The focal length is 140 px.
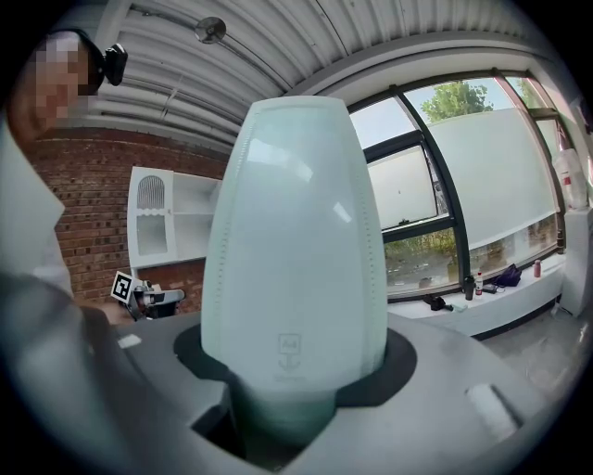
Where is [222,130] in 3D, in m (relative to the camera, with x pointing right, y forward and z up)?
(-0.780, 1.171, 1.103)

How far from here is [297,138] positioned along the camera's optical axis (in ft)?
0.290

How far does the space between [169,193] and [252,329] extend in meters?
1.127

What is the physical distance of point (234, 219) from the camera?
0.074 metres

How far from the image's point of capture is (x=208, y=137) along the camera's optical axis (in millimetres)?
1176

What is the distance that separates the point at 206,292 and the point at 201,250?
4.200ft

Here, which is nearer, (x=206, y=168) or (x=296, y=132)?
(x=296, y=132)

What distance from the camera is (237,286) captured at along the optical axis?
65 millimetres

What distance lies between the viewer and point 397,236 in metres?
1.115

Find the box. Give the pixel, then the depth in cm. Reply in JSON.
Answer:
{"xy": [295, 277], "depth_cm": 6.8}

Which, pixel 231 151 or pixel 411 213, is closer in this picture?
pixel 411 213

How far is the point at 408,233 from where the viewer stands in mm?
1056

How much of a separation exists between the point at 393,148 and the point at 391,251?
0.999 metres

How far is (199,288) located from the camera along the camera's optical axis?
3.418ft

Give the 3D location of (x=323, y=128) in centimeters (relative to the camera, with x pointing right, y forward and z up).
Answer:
(2.0, 8.7, 7.8)

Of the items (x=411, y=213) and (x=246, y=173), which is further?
(x=411, y=213)

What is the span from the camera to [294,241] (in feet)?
0.239

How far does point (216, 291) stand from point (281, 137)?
0.349 ft
